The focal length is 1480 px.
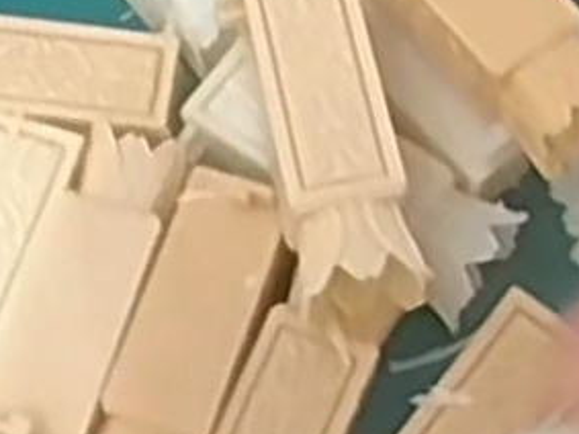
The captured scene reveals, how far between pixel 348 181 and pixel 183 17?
0.055 m

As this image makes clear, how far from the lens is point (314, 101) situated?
249 mm

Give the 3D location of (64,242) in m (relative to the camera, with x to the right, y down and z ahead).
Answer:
(-0.039, 0.005, 0.257)

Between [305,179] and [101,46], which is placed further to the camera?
[101,46]

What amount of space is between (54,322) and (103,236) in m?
0.017

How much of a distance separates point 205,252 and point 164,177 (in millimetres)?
16

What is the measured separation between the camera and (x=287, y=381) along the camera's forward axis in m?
0.250

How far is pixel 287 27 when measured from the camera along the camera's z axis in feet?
0.833

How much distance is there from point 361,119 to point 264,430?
5.4 cm

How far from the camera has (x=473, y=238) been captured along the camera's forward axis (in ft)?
0.863

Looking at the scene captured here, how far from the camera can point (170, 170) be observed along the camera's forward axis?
0.862ft

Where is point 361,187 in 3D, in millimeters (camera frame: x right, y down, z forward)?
(12, -5, 243)

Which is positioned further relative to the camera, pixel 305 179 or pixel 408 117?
pixel 408 117

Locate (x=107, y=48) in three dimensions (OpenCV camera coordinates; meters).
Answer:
(-0.034, -0.031, 0.272)

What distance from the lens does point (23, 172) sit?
0.263 m

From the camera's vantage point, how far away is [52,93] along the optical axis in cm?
26.8

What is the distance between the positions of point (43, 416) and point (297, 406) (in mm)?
42

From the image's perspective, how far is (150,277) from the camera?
0.257 metres

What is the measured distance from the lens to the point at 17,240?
257 mm
